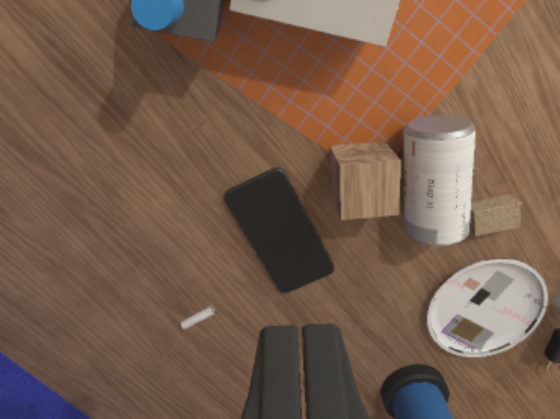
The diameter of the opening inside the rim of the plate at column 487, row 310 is 14 cm.
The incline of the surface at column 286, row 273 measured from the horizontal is 0 degrees.
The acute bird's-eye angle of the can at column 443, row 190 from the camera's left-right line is 83 degrees.
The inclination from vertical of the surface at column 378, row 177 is 90 degrees.
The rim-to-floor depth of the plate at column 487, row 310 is 1 cm.
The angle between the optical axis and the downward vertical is 27 degrees.
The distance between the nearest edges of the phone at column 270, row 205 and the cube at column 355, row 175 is 3 cm.
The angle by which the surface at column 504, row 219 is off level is 0 degrees.
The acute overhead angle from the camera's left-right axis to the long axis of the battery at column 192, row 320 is 31 degrees.
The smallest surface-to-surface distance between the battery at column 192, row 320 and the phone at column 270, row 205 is 8 cm.
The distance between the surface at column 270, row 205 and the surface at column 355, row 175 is 11 cm.
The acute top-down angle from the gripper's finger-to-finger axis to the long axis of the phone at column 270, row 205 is 67 degrees.
